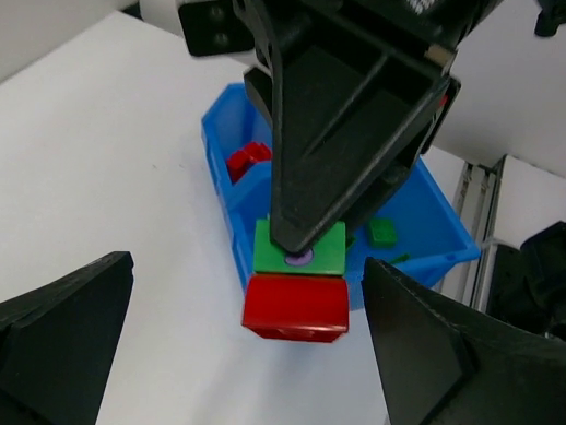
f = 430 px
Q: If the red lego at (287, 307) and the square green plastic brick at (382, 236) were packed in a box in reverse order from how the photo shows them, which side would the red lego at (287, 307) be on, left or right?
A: right
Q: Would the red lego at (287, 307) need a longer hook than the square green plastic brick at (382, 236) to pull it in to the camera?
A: no
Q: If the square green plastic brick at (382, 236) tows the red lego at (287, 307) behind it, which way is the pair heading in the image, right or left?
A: right
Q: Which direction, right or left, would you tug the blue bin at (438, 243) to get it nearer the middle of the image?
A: left
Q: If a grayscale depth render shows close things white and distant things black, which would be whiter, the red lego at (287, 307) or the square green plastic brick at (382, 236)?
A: the red lego
